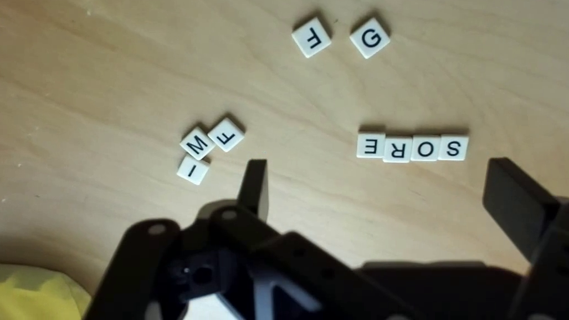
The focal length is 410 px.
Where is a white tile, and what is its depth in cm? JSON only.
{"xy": [311, 36], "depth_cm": 24.8}
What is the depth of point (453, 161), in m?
0.286
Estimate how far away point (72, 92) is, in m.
0.274
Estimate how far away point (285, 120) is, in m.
0.277
